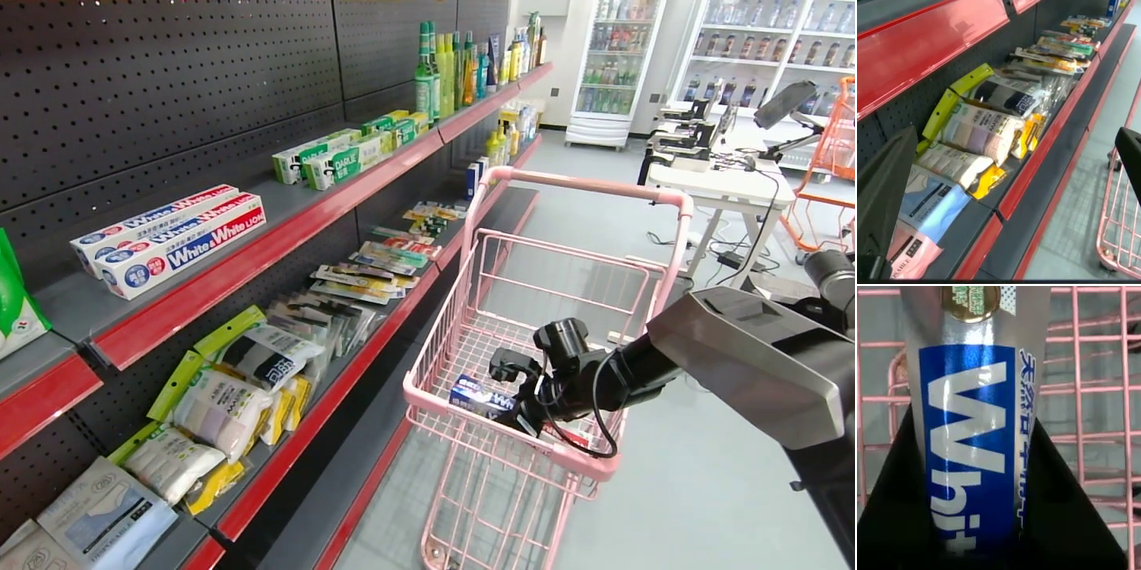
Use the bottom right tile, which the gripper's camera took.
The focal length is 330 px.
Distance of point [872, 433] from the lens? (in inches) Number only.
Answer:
28.7
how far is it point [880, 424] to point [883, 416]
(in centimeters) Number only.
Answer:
2.4
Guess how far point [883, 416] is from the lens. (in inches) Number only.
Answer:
28.0
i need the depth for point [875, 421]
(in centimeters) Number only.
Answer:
72.2
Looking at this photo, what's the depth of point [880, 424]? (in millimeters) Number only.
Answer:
723
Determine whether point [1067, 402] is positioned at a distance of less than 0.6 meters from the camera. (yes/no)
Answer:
no
